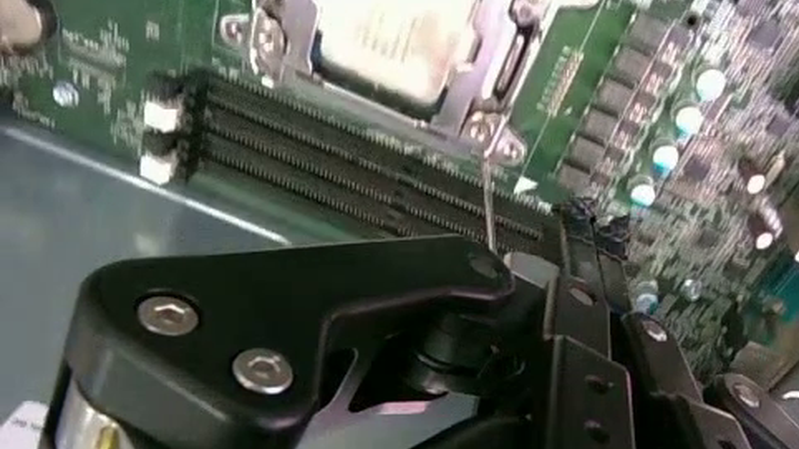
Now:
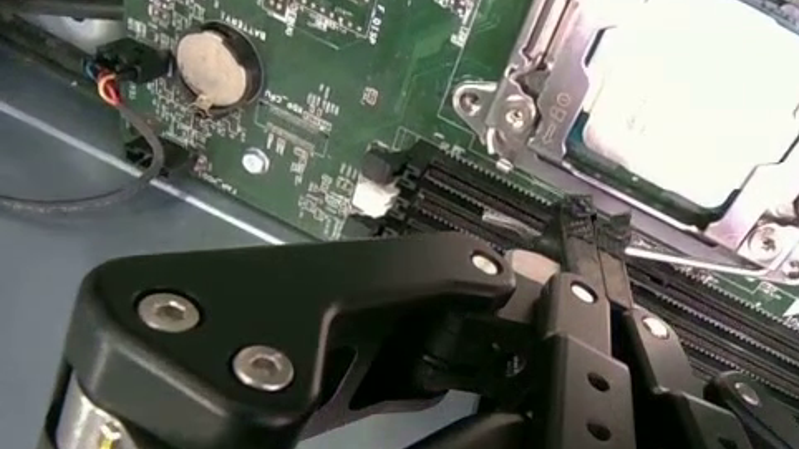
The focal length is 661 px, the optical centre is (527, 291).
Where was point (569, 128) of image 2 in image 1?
[310, 46]
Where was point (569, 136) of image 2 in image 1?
[312, 53]
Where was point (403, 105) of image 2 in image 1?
[182, 36]
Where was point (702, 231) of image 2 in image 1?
[428, 124]
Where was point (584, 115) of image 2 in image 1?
[319, 34]
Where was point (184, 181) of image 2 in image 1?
[4, 117]
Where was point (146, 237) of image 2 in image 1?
out of view
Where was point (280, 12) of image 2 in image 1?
out of view
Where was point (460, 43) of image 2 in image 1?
out of view
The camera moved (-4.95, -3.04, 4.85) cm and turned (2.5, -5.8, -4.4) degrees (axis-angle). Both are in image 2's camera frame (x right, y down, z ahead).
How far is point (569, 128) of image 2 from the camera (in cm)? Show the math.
Match in image 1: (310, 46)
Lens distortion: small
Without the rotation = (310, 46) rotated by (-2.5, 5.8, 4.4) degrees = (402, 71)
Parallax in x = 402 - 569 = -167 px
Pixels from centre = 402 - 527 = -125 px
Depth = (focal length · move right - pixels from centre · move ahead) / parallax = (661 · (-4.95) - (-125) · 4.85) / (-167) = (-3271.95 - (-606.25)) / (-167) = -2665.7 / (-167) = 16.0 cm
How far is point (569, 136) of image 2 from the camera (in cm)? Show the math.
Match in image 1: (312, 53)
Lens distortion: small
Without the rotation = (312, 53) rotated by (-2.5, 5.8, 4.4) degrees = (403, 78)
Parallax in x = 403 - 569 = -166 px
Pixels from centre = 403 - 527 = -124 px
Depth = (focal length · move right - pixels from centre · move ahead) / parallax = (661 · (-4.95) - (-124) · 4.85) / (-166) = (-3271.95 - (-601.4)) / (-166) = -2670.55 / (-166) = 16.1 cm
